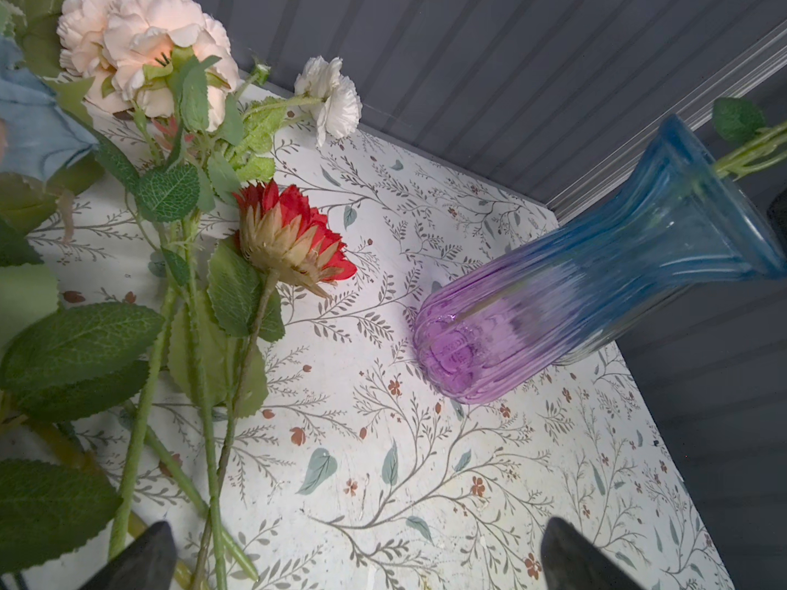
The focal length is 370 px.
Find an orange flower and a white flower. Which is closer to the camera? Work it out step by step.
Orange flower: at (288, 242), depth ≈ 23.7 cm
White flower: at (321, 83), depth ≈ 34.7 cm
Compare the depths: 23.7 < 34.7
Answer: orange flower
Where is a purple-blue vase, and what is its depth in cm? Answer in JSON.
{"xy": [533, 311], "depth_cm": 25.7}
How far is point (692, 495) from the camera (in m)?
0.549
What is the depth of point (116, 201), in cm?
24.6
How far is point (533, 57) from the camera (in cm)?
46.1
